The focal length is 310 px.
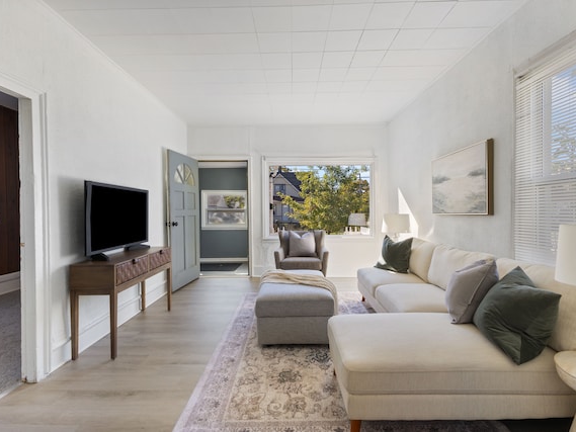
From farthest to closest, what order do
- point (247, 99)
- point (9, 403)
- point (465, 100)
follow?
point (247, 99) → point (465, 100) → point (9, 403)

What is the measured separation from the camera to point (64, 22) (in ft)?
8.22

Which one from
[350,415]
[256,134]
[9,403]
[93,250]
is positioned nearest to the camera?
[350,415]

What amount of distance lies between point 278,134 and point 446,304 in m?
4.20

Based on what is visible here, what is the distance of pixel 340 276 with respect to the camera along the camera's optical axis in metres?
5.60

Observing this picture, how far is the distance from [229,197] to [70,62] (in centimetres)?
499

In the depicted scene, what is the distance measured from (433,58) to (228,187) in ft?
17.3

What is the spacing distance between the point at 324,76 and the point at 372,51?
2.28 ft

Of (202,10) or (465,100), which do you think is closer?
(202,10)

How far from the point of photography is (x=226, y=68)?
3.35 meters

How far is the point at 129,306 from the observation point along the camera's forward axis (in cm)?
352

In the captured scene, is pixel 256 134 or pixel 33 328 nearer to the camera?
pixel 33 328

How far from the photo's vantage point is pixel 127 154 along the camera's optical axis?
140 inches

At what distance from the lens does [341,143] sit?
5.61m

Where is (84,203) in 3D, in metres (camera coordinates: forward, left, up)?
(2.67, 1.74, 0.10)

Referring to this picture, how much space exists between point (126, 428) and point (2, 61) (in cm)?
237

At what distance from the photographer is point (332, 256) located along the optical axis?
562 cm

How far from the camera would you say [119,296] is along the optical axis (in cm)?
335

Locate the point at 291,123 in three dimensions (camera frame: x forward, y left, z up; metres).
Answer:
(5.52, -0.05, 1.62)

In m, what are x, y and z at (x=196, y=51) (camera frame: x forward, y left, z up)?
(2.97, 0.86, 1.56)

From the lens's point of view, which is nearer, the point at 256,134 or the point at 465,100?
the point at 465,100

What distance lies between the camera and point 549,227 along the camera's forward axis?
2.14 meters

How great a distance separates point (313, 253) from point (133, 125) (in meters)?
3.08
